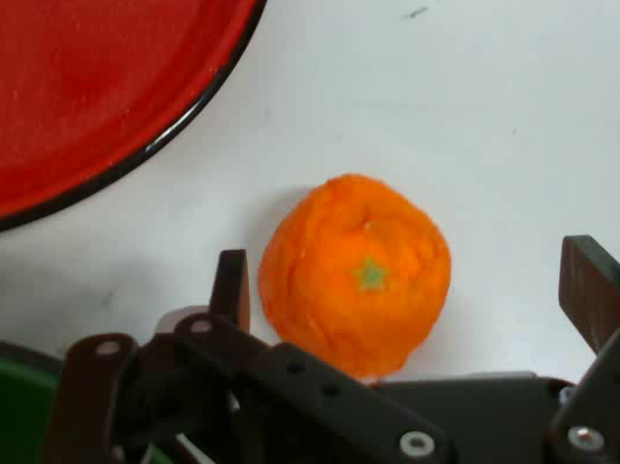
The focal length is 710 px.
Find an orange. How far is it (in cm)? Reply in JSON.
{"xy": [356, 271], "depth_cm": 20.0}
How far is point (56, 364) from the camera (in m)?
0.20
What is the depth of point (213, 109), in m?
0.26
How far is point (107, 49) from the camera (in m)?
0.26
